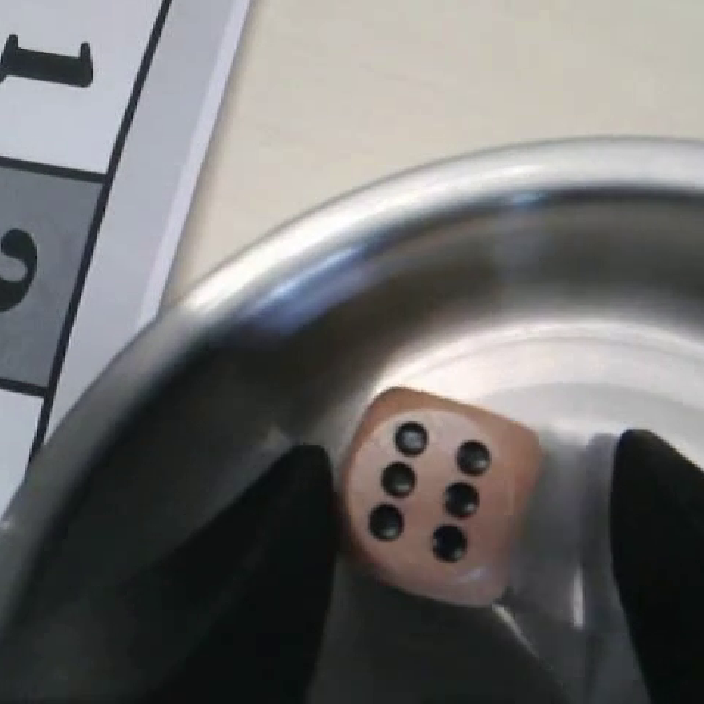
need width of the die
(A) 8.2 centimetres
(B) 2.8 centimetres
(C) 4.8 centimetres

(B) 2.8 centimetres

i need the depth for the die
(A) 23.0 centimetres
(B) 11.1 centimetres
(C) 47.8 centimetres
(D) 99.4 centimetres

(B) 11.1 centimetres

